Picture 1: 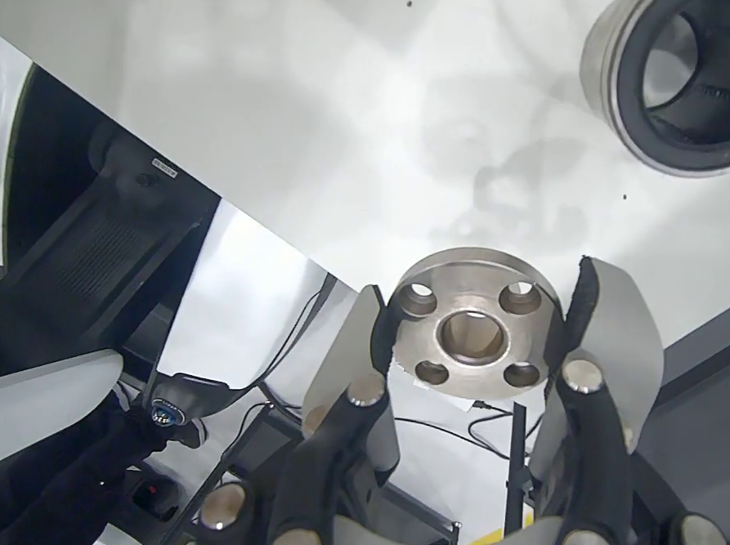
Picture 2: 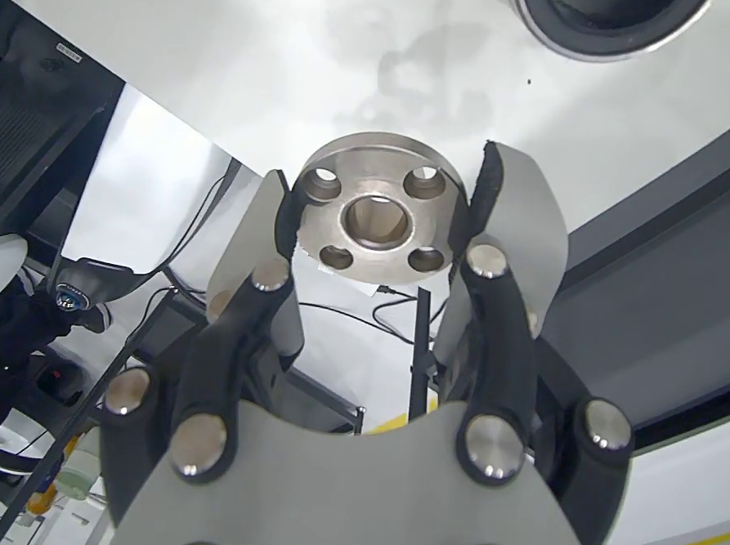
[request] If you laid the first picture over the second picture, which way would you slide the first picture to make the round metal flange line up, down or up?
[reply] up
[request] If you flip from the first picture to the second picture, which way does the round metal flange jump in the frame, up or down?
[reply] up
